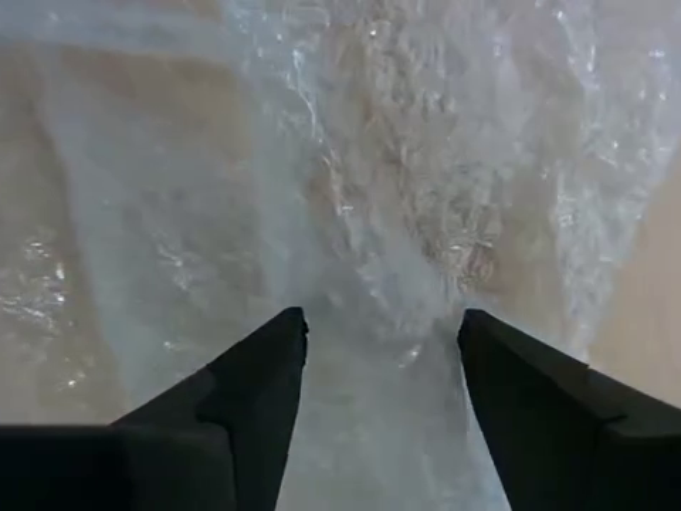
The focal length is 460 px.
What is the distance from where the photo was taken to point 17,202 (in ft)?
0.378

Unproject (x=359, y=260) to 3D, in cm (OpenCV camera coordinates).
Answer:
(0.5, 0.1, 11.7)

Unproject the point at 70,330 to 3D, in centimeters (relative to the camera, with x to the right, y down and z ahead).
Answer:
(-7.0, 1.9, 12.1)

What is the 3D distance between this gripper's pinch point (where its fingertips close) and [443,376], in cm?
2.5

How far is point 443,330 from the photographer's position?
121mm

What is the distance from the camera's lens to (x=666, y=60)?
0.358 ft

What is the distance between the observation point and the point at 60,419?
0.413 feet

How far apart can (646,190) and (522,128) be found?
0.037m

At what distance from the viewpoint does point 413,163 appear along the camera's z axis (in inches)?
4.43

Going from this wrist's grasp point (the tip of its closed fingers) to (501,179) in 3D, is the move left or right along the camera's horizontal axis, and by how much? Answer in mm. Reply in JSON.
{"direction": "right", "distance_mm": 27}

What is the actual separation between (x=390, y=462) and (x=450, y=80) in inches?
4.05

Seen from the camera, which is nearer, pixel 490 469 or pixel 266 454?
pixel 266 454

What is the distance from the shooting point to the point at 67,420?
0.126m

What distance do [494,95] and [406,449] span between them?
3.80 inches

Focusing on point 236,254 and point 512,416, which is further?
point 236,254

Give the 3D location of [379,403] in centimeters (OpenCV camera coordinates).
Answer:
(1.1, 4.1, 12.5)

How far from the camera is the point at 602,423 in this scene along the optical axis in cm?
5.8

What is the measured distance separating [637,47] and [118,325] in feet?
0.484

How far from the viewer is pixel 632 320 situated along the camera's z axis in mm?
121

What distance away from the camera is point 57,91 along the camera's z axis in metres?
0.111

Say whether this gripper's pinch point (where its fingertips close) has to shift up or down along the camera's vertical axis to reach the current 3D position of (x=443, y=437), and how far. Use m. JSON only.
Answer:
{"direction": "down", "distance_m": 0.032}

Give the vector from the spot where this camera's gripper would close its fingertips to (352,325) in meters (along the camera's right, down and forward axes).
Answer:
(-0.011, -0.001, 0.012)

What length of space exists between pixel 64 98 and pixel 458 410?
128mm

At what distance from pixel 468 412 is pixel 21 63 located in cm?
14.2
